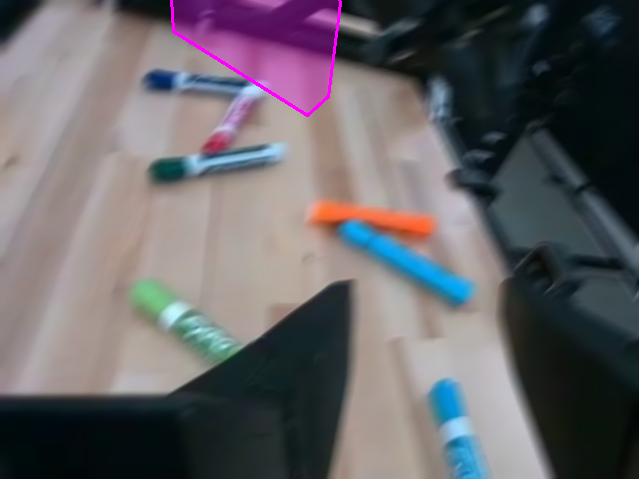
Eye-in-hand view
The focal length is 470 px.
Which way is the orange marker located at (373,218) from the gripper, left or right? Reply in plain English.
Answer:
Left, judging by the image.
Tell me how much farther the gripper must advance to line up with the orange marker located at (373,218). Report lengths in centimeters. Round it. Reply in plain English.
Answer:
About 31 cm, forward only.
